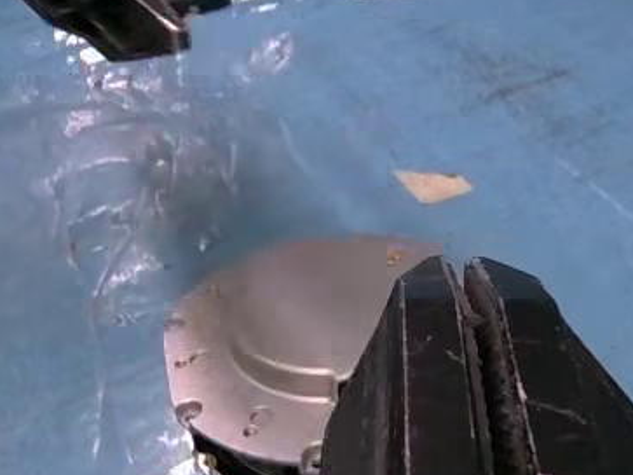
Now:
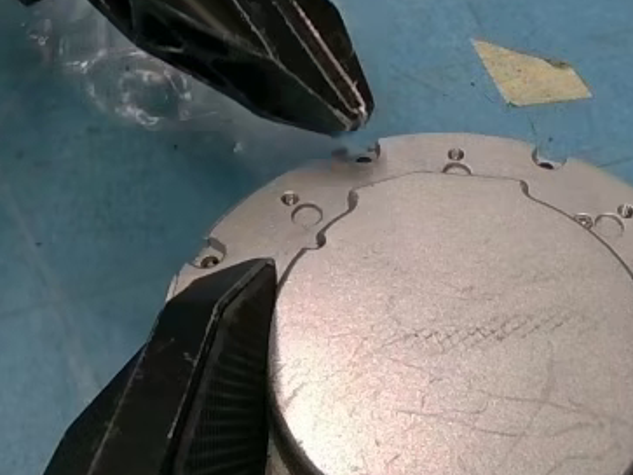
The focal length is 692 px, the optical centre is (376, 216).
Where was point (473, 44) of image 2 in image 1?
[394, 174]
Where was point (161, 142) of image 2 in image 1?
[212, 264]
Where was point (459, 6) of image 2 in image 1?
[383, 152]
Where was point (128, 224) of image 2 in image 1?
hidden
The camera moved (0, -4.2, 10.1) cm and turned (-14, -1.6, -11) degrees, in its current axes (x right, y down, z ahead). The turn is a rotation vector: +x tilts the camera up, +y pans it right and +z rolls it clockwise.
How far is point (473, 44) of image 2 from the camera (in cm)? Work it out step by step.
In image 1: (394, 174)
Lens distortion: small
With the camera's turn undone = (394, 174) rotated by (14, 1.6, 11) degrees = (439, 6)
Disparity in y = 6 - 44 = -38 px
Pixels from centre = 6 - 216 = -210 px
Depth = (focal length * move down - pixels from centre * move ahead) / disparity = (692 * (-4.2) - (-210) * 10.1) / (-38) = (-2906.4 - (-2121)) / (-38) = -785.4 / (-38) = 20.7 cm
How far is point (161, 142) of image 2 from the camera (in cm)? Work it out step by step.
In image 1: (212, 264)
Lens distortion: small
With the camera's turn undone = (212, 264) rotated by (14, 1.6, 11) degrees = (240, 64)
Disparity in x = 240 - 161 = 79 px
Pixels from centre = 240 - 376 = -136 px
Depth = (focal length * move right - pixels from centre * move ahead) / disparity = (692 * 0 - (-136) * 10.1) / 79 = (0 - (-1373.6)) / 79 = 1373.6 / 79 = 17.4 cm
